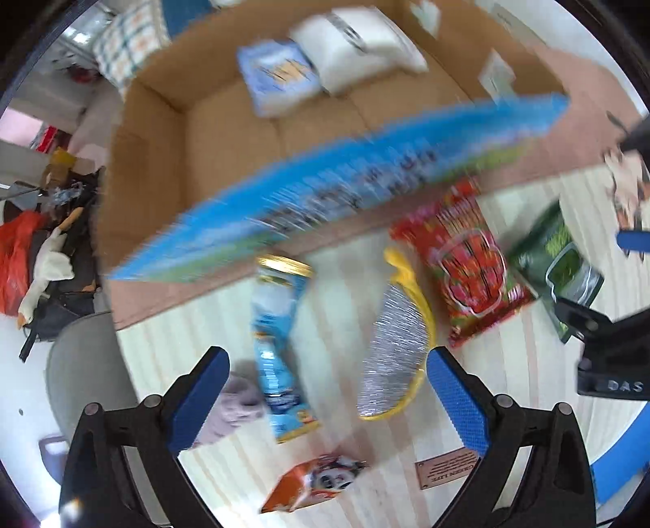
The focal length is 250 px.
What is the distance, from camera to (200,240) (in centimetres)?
13.0

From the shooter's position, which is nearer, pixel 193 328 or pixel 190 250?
pixel 190 250

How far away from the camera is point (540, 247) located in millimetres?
139

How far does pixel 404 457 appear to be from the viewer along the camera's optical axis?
0.189 m

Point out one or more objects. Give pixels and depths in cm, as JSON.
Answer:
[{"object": "big blue packet", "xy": [276, 304], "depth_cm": 20.5}, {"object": "silver-and-yellow pouch", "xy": [392, 349], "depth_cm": 16.8}, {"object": "open cardboard box", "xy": [227, 138], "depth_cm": 22.8}]

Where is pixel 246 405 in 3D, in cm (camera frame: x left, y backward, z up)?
(6.9, -18.6, -11.2)

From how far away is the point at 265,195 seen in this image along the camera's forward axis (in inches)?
4.19

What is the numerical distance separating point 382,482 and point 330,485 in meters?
0.069

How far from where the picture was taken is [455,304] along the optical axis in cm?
16.5

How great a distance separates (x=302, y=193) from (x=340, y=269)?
96 millimetres

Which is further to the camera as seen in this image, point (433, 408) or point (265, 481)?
point (265, 481)

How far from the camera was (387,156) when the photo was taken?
0.106 metres

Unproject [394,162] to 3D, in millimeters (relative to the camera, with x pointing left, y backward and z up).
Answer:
(-35, -117, 59)

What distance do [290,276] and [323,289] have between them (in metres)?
0.030

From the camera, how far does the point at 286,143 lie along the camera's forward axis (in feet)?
0.700

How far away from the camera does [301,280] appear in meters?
0.210

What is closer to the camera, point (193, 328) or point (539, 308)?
point (539, 308)

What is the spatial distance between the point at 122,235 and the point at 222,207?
0.376 ft
